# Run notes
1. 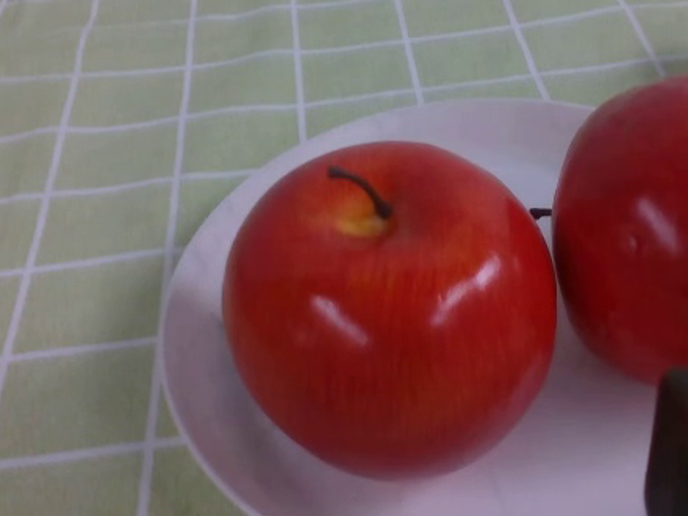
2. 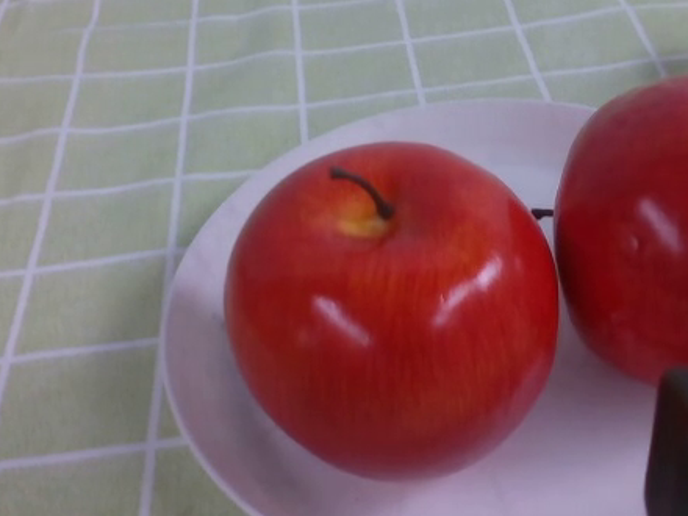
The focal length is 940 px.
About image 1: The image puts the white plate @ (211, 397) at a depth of 0.263 m.
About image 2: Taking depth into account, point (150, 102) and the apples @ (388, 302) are 0.227 m apart.
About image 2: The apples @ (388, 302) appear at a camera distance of 0.200 m.
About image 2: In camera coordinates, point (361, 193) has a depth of 0.218 m.
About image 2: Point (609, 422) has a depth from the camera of 0.252 m.
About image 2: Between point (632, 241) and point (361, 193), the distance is 0.064 m.
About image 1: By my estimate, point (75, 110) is 0.395 m from the camera.
